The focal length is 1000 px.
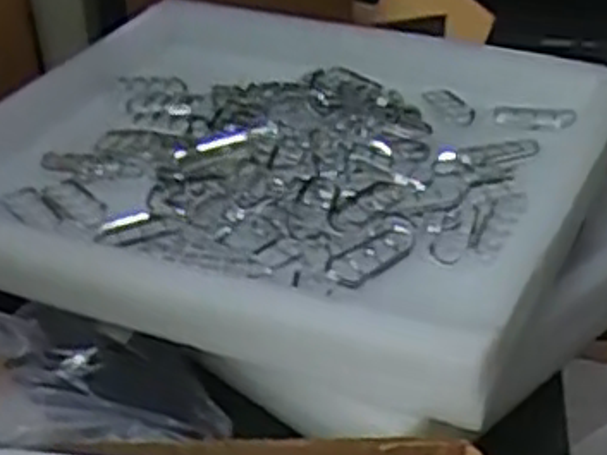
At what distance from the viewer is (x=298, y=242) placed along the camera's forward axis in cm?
52.2

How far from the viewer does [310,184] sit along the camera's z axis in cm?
56.2

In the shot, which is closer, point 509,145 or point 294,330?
point 294,330

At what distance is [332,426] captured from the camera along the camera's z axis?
0.491 metres

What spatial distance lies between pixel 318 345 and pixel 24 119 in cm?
27.8

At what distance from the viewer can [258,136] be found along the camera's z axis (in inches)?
23.22

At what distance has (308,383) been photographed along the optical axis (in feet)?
1.562

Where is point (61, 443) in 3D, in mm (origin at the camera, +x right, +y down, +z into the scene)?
(-111, 100, 467)

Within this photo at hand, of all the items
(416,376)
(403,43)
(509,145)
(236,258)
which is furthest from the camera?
(403,43)

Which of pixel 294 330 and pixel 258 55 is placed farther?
pixel 258 55

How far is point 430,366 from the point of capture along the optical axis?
0.440 meters

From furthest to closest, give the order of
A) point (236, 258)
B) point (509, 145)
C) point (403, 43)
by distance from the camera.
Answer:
point (403, 43)
point (509, 145)
point (236, 258)

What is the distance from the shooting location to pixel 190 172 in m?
0.581

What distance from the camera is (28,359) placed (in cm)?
53.2

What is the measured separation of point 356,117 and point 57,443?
0.867ft

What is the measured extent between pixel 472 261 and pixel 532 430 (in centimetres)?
9.7

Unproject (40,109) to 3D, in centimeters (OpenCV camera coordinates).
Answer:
(-16.3, -7.3, 65.3)

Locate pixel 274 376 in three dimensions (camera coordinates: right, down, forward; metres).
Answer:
(-0.014, 0.073, 0.488)

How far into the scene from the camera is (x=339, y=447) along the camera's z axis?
45.3cm

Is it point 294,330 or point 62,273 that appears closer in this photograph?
point 294,330

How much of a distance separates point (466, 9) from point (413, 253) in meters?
0.962

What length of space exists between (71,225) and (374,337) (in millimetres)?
194

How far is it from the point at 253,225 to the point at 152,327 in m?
0.076
